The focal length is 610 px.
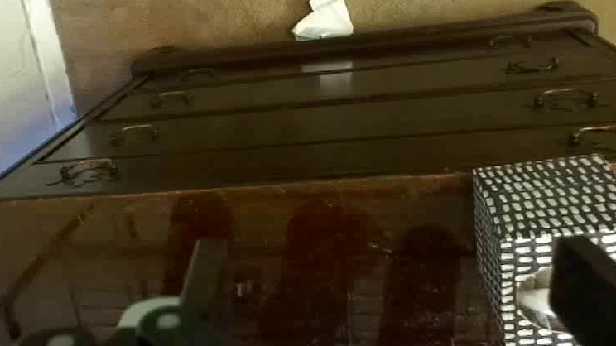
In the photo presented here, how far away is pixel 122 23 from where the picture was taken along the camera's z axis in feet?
4.46

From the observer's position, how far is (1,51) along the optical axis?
1.24 m

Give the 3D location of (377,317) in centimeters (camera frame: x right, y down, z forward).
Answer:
(7.3, 15.4, 64.6)

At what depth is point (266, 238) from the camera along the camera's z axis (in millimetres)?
621

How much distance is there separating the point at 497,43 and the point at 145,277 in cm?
75.5

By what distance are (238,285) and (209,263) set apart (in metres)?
0.52

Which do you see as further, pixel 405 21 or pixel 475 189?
pixel 405 21

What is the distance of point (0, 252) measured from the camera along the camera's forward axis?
664mm

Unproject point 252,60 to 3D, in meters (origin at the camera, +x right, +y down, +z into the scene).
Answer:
(-0.111, -0.224, 1.216)

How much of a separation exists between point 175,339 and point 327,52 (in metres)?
1.11

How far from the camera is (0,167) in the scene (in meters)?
1.20

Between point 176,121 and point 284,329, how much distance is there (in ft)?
1.17

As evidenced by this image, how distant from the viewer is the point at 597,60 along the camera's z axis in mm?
913

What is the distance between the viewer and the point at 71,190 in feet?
2.10

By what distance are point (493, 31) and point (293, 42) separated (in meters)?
0.38

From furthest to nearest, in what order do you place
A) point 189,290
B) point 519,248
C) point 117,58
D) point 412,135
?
point 117,58, point 412,135, point 519,248, point 189,290

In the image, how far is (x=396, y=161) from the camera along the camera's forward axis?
61.9 cm

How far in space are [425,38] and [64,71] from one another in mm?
840

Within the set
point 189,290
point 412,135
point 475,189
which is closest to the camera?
point 189,290

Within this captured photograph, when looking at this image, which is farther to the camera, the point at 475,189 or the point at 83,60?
the point at 83,60

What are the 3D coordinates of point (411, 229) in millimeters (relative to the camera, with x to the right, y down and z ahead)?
(101, 56, 600)

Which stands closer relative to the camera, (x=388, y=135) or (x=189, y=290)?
(x=189, y=290)

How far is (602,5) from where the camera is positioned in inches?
48.44
